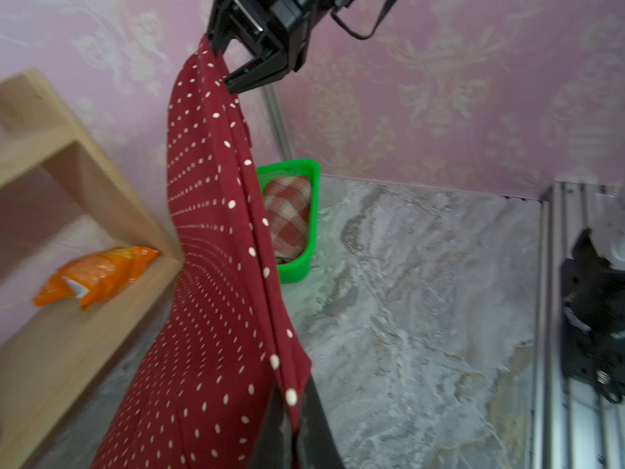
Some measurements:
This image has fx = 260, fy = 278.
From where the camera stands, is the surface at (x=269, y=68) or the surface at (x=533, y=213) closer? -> the surface at (x=269, y=68)
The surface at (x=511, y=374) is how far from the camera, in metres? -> ~0.411 m
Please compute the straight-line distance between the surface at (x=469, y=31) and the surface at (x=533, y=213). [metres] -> ~0.371 m
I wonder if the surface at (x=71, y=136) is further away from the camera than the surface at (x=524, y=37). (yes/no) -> no
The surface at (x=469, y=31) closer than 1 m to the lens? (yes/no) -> yes
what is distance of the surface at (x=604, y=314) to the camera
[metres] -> ~0.394 m
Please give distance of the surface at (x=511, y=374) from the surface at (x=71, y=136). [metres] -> ~0.642 m
